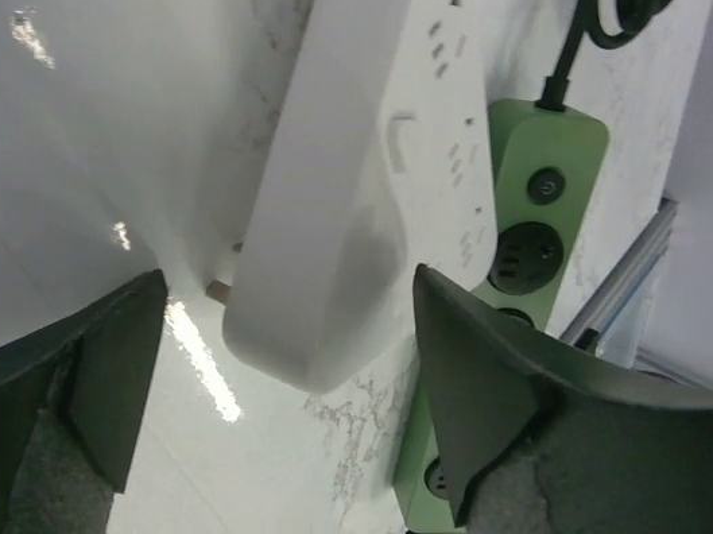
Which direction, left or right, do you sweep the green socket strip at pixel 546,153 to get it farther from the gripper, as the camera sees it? right
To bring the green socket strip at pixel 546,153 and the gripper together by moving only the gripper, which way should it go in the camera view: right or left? right
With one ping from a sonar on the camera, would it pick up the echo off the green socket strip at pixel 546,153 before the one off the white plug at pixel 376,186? no
